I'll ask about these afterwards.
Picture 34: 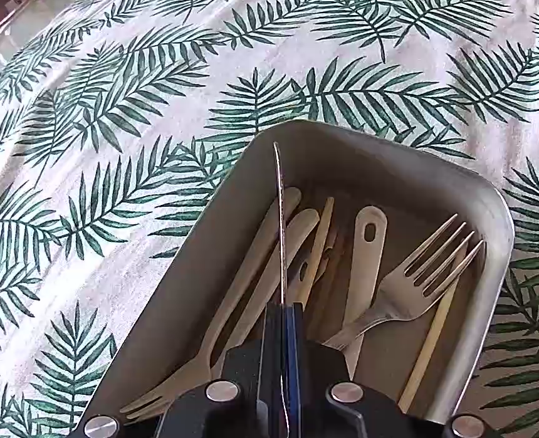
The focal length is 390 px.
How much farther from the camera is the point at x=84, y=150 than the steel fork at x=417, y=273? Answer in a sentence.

The distance from the camera to the point at x=84, y=150 exceeds that to the steel fork at x=417, y=273 by 4.0 in.

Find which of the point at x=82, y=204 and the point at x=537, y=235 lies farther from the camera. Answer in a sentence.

Between the point at x=537, y=235 and the point at x=82, y=204, the one that lies farther from the camera is the point at x=82, y=204.

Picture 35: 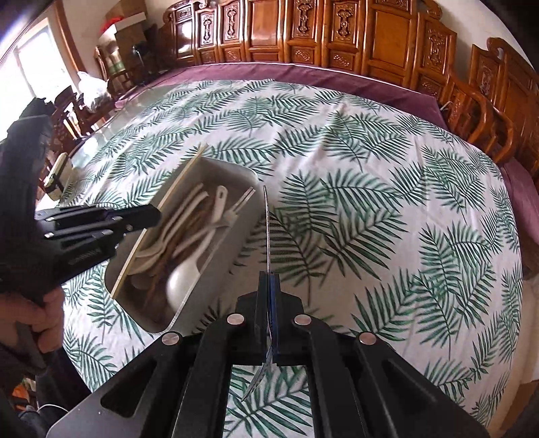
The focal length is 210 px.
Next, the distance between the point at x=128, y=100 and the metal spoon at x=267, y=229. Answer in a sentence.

The distance separating the point at x=128, y=100 and the metal spoon at x=267, y=229 is roughly 57.4 in.

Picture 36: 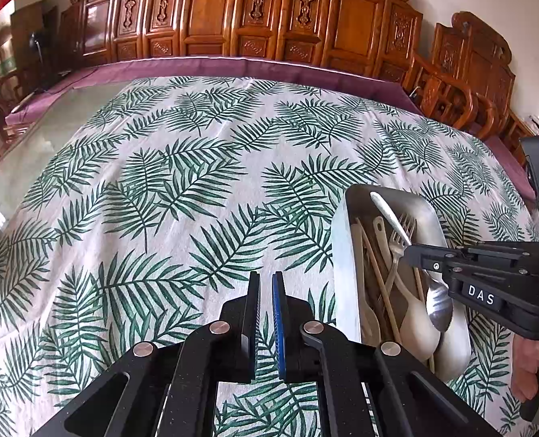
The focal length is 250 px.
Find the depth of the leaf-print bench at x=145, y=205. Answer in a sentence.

The leaf-print bench at x=145, y=205 appears at a camera distance of 10.6 in.

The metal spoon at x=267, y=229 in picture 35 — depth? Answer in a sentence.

The distance between the lens and the metal spoon at x=267, y=229 in picture 35 is 9.7 in.

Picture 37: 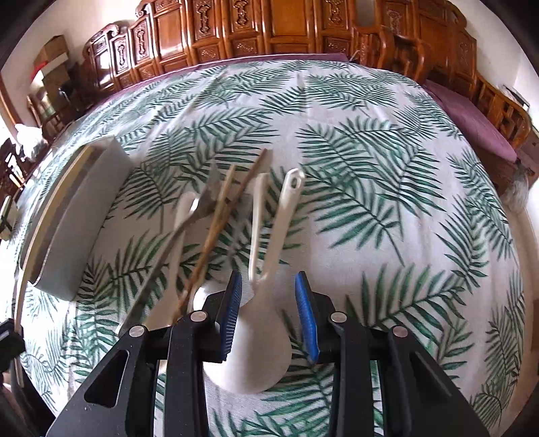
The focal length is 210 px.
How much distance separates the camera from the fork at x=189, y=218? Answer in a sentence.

Looking through the camera, the fork at x=189, y=218 is about 6.4 in away.

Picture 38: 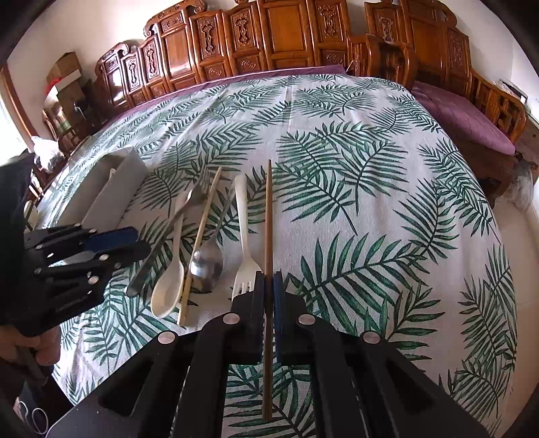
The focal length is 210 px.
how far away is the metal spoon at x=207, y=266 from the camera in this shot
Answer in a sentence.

From where the picture was taken, the metal spoon at x=207, y=266 is about 6.6 in away.

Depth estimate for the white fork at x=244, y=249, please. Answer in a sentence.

The white fork at x=244, y=249 lies at roughly 7.3 in from the camera.

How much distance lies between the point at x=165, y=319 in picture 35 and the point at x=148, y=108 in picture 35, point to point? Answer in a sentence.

The distance from the point at x=165, y=319 in picture 35 to the point at x=148, y=108 in picture 35 is 26.1 in.

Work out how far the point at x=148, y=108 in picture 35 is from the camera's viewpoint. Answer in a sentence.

The camera is separated from the point at x=148, y=108 in picture 35 by 20.7 in.

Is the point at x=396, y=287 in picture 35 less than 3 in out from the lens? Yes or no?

No.

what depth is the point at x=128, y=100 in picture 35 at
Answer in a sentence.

The depth of the point at x=128, y=100 in picture 35 is 37.7 in.

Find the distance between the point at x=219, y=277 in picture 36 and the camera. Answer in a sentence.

The point at x=219, y=277 in picture 36 has a depth from the camera of 9.0 in.

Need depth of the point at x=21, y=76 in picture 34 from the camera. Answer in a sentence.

The point at x=21, y=76 in picture 34 appears at a camera distance of 15.1 in.

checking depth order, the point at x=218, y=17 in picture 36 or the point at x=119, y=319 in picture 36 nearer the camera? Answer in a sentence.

Of the point at x=218, y=17 in picture 36 and the point at x=119, y=319 in picture 36, nearest the camera position is the point at x=119, y=319 in picture 36.

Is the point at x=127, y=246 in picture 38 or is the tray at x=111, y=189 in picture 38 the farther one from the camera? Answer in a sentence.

Ranking the point at x=127, y=246 in picture 38 and the tray at x=111, y=189 in picture 38 by depth, the farther comes out as the tray at x=111, y=189 in picture 38.

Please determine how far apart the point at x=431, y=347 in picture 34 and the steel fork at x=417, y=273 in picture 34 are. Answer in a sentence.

distance from the point at x=431, y=347 in picture 34 to the steel fork at x=417, y=273 in picture 34 is roughly 1.4 in

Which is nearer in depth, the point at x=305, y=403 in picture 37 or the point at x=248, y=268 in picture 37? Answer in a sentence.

Of the point at x=305, y=403 in picture 37 and the point at x=248, y=268 in picture 37, the lower depth value goes to the point at x=305, y=403 in picture 37.

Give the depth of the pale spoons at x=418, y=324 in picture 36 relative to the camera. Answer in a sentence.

Measured from the camera, the pale spoons at x=418, y=324 in picture 36 is 7.3 in away.

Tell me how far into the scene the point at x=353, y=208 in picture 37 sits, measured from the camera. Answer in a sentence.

Looking through the camera, the point at x=353, y=208 in picture 37 is about 6.4 in away.

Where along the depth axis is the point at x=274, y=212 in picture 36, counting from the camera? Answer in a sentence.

The distance from the camera to the point at x=274, y=212 in picture 36 is 11.2 in.

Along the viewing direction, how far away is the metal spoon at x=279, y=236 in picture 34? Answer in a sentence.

The metal spoon at x=279, y=236 in picture 34 lies at roughly 7.7 in from the camera.

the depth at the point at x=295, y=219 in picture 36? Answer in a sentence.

The point at x=295, y=219 in picture 36 appears at a camera distance of 11.1 in.

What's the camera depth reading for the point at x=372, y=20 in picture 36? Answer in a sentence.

The point at x=372, y=20 in picture 36 appears at a camera distance of 32.1 in.

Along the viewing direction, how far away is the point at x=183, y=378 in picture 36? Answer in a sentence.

Seen from the camera, the point at x=183, y=378 in picture 36 lies at a depth of 2.2 in.

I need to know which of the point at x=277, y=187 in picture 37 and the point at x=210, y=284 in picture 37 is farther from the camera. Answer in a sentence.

Measured from the camera, the farther of the point at x=277, y=187 in picture 37 and the point at x=210, y=284 in picture 37 is the point at x=277, y=187 in picture 37.

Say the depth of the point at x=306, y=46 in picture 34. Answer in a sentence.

Looking through the camera, the point at x=306, y=46 in picture 34 is about 11.2 in away.

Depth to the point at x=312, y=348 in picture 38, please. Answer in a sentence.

The point at x=312, y=348 in picture 38 sits 2.6 in from the camera.

